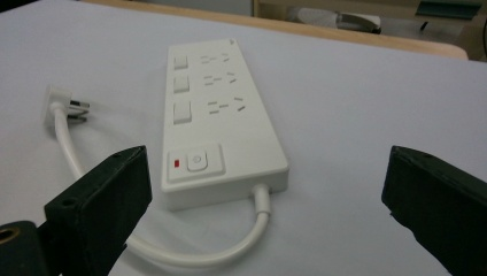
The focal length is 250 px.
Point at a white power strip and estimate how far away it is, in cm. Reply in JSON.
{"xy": [224, 156], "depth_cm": 17.4}
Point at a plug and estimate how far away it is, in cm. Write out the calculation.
Pixel: (58, 100)
Edge pixels: (44, 104), (85, 113)
Size in pixels = sqrt((85 - 44)**2 + (113 - 104)**2) = 42 px
Physical size ~ 3.7 cm
Depth = focal length * physical size / size in pixels = 250 * 3.7 / 42 = 22.0 cm
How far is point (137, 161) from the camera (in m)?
0.08
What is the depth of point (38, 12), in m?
0.49
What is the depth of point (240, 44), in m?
0.36
